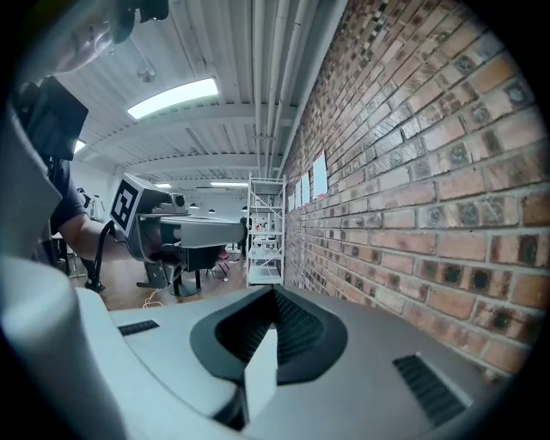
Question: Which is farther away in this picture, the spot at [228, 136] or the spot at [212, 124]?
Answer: The spot at [228, 136].

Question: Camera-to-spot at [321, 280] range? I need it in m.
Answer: 0.74 metres.

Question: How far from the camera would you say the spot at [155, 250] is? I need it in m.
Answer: 0.13 metres.

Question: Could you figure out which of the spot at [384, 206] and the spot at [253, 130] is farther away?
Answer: The spot at [253, 130].

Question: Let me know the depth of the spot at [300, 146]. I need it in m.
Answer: 1.31 metres.

